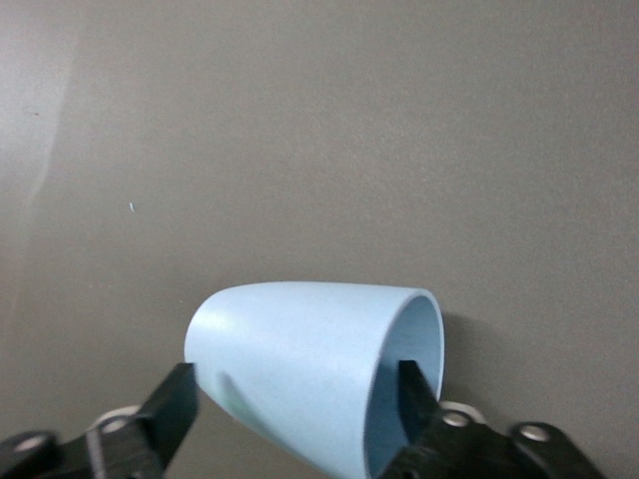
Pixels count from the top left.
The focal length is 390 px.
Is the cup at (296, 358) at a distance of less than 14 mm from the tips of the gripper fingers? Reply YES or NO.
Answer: NO
